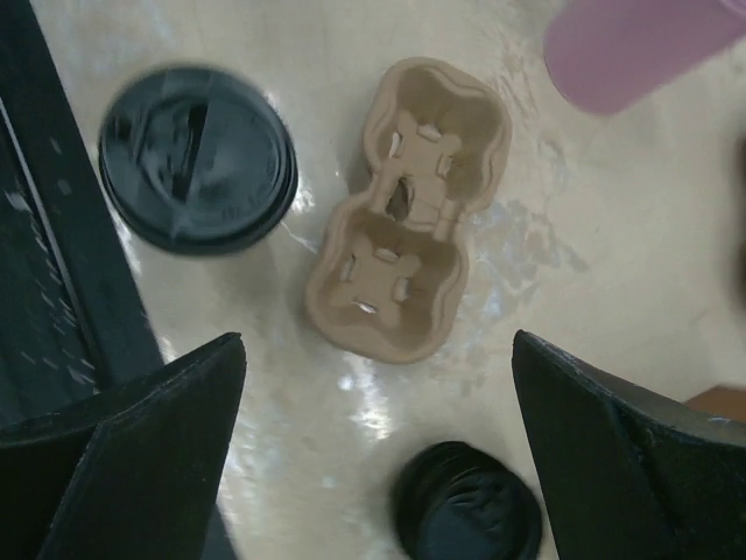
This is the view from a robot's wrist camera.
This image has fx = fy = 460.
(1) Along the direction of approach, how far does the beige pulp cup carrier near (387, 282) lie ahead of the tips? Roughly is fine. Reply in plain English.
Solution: Ignoring sideways offset, the beige pulp cup carrier near (387, 282) is ahead of the fingertips along the gripper's axis by 14 cm.
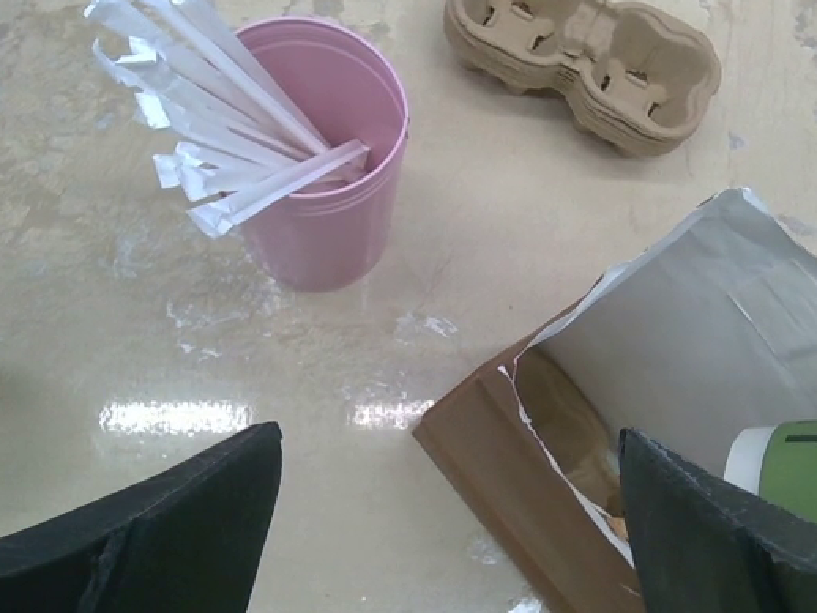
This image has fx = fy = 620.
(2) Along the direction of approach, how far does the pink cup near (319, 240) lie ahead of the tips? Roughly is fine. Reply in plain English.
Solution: Ignoring sideways offset, the pink cup near (319, 240) is ahead of the fingertips along the gripper's axis by 20 cm.
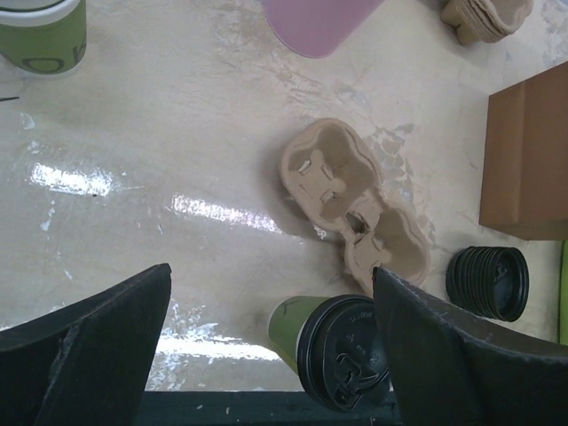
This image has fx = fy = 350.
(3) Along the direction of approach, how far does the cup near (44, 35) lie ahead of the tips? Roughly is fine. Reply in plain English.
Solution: Ignoring sideways offset, the cup near (44, 35) is ahead of the fingertips along the gripper's axis by 16 cm.
